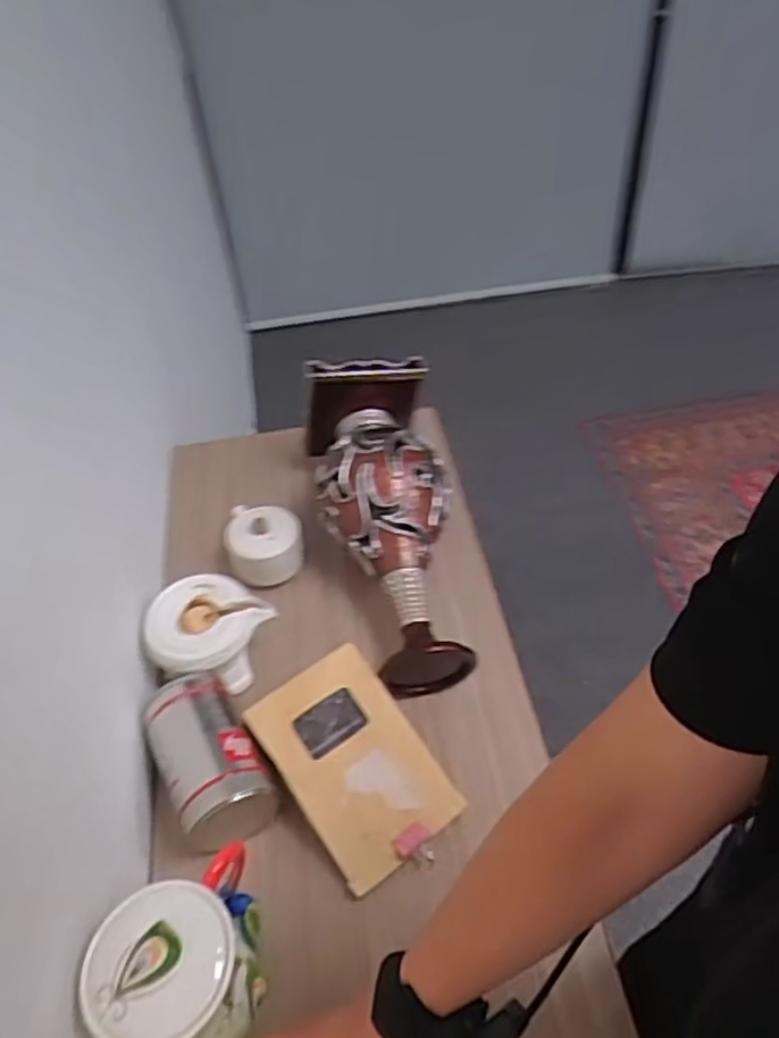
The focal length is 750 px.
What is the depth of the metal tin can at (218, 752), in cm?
72.8
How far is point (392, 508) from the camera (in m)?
0.81
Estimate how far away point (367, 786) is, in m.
0.71
